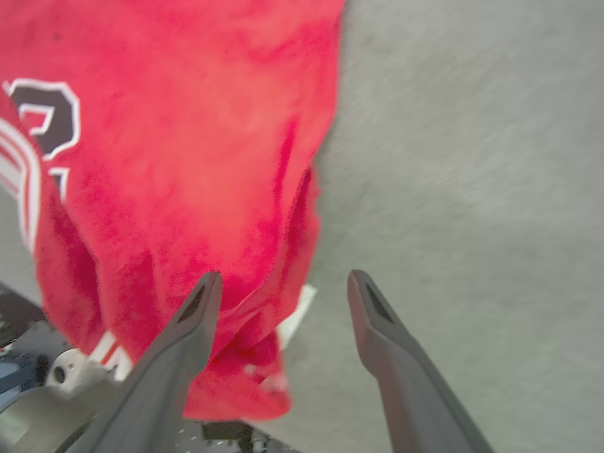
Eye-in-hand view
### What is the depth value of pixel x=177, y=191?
16.9 centimetres

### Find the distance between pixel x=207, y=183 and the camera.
16.9 centimetres

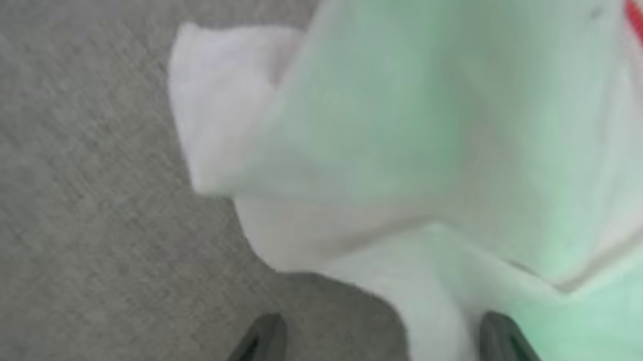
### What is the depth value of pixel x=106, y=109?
10.5 centimetres

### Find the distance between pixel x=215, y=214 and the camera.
10.6 centimetres

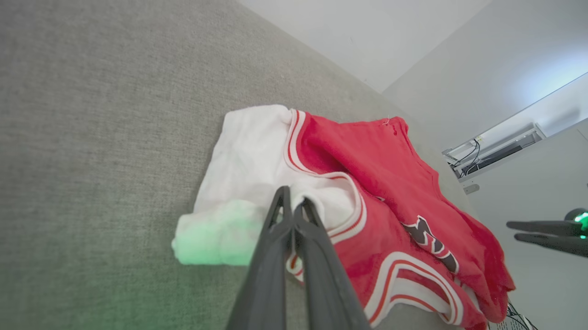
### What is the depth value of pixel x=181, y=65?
16.8 centimetres

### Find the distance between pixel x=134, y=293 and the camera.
9.9 centimetres

